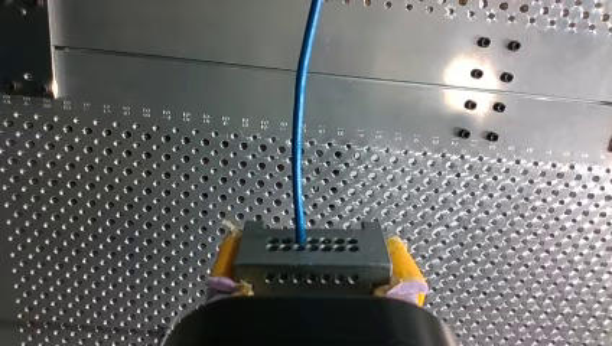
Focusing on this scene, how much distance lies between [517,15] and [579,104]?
4.52 inches

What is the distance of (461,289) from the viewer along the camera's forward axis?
1.685ft

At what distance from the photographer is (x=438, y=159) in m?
0.46

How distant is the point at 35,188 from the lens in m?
0.47

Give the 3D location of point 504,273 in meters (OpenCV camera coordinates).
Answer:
(0.229, 0.102, 0.508)

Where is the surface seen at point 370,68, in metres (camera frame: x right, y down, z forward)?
(0.063, -0.117, 0.435)

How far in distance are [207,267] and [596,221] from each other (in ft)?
1.45

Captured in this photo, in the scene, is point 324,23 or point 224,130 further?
point 224,130

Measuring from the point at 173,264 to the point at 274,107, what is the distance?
0.708 feet

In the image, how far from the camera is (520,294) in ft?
1.70

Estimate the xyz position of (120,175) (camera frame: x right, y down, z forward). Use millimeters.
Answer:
(-201, -11, 467)

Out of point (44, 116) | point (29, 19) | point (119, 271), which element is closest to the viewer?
point (29, 19)

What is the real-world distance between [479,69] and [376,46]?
0.351ft

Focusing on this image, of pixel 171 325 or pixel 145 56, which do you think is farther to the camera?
pixel 171 325

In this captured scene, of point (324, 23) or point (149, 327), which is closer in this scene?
point (324, 23)

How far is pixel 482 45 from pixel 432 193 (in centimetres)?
15.8

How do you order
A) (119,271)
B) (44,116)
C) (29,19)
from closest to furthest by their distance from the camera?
(29,19) < (44,116) < (119,271)

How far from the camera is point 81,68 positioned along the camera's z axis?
0.43 m

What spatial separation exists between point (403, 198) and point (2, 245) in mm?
454

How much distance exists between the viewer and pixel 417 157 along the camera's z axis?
1.521 ft

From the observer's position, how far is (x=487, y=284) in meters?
0.51

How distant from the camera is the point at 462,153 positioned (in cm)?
46.3

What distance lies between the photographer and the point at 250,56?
16.98 inches
